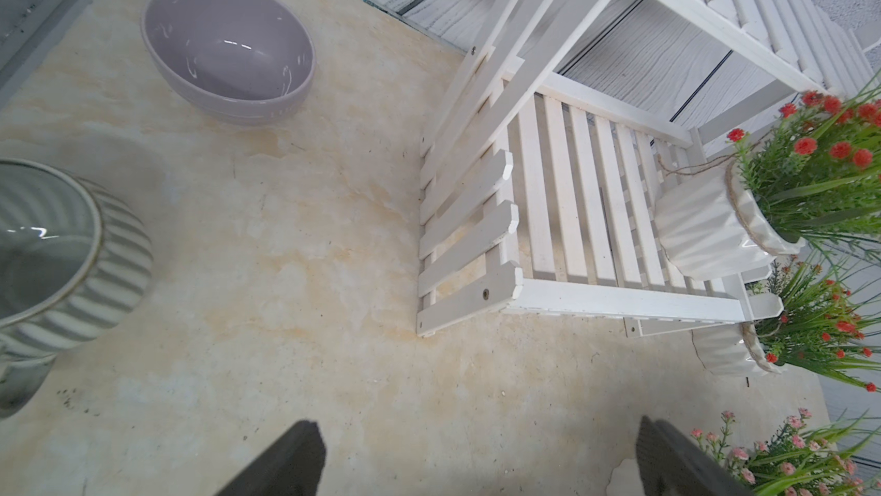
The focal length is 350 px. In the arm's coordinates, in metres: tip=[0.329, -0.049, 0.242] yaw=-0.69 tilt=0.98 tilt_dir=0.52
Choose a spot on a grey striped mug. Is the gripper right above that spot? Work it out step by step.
Grey striped mug: pixel (58, 258)
Where the gripper would land: (340, 410)
Error right in the picture ≈ -0.190 m
Error up in the picture ≈ 0.088 m
Picture right, in the arm's axes = (cos(yaw), sin(yaw)) = (cos(-0.69), sin(-0.69)) = (0.771, -0.637)
Picture up, in the arm's axes = (-sin(yaw), cos(yaw)) = (0.637, 0.771)
Move = error right · picture right + error up · picture up = -0.190 · (0.771, -0.637) + 0.088 · (0.637, 0.771) = (-0.090, 0.189) m
Goal = tip + move = (0.329, -0.049) + (-0.090, 0.189) = (0.239, 0.140) m
Distance to move = √((-0.090)² + 0.189²) = 0.209 m
Lined up (within 0.02 m)? 0.209 ≥ 0.02, so no
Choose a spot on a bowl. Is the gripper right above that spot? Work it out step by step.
Bowl: pixel (230, 48)
Where the gripper would land: (340, 410)
Error right in the picture ≈ -0.138 m
Error up in the picture ≈ 0.277 m
Picture right, in the arm's axes = (cos(yaw), sin(yaw)) = (cos(-0.69), sin(-0.69)) = (0.771, -0.637)
Picture up, in the arm's axes = (-sin(yaw), cos(yaw)) = (0.637, 0.771)
Move = error right · picture right + error up · picture up = -0.138 · (0.771, -0.637) + 0.277 · (0.637, 0.771) = (0.070, 0.301) m
Goal = tip + move = (0.329, -0.049) + (0.070, 0.301) = (0.399, 0.252) m
Distance to move = √(0.070² + 0.301²) = 0.309 m
Lined up (within 0.02 m)? 0.309 ≥ 0.02, so no
